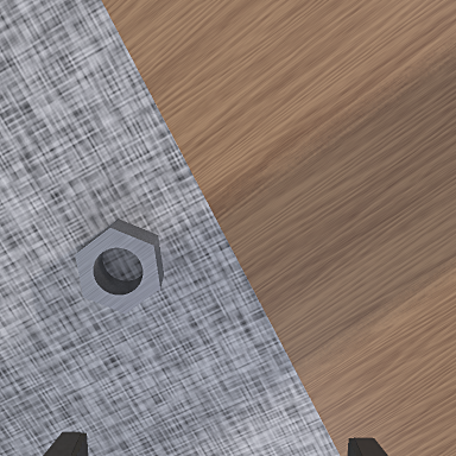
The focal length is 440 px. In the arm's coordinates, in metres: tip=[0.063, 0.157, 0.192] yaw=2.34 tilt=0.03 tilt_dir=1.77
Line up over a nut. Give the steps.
Nut: pixel (112, 286)
Spot straight below the gripper: (210, 268)
Error right in the picture ≈ -0.051 m
Error up in the picture ≈ -0.006 m
Picture right, in the arm's axes = (cos(yaw), sin(yaw)) = (cos(2.34), sin(2.34)) = (-0.696, 0.718)
Picture up, in the arm's axes = (-sin(yaw), cos(yaw)) = (-0.718, -0.696)
Move = error right * picture right + error up * picture up = -0.051 * (-0.696, 0.718) + (-0.006) * (-0.718, -0.696) = (0.040, -0.032) m
Target = tip + move = (0.063, 0.157) + (0.040, -0.032) = (0.103, 0.125) m
Distance to move = sqrt(0.040^2 + (-0.032)^2) = 0.051 m
Lined up to begin with (within 0.02 m)? 0.051 >= 0.02, so no
